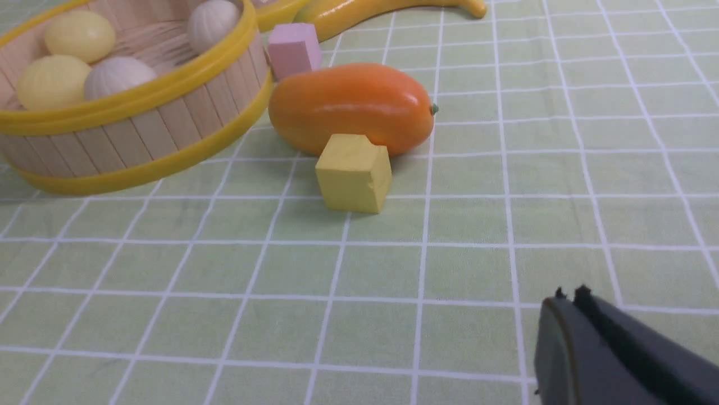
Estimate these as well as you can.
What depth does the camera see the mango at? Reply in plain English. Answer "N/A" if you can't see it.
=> Looking through the camera, the mango is about 0.317 meters away.
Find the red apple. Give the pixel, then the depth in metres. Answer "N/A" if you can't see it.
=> N/A
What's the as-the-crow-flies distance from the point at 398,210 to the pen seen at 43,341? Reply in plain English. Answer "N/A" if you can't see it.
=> N/A
